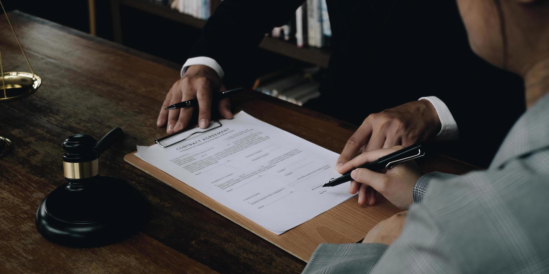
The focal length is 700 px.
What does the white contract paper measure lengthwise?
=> 0.283 m.
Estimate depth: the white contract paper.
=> 0.895 m.
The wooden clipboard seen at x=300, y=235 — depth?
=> 0.784 m.
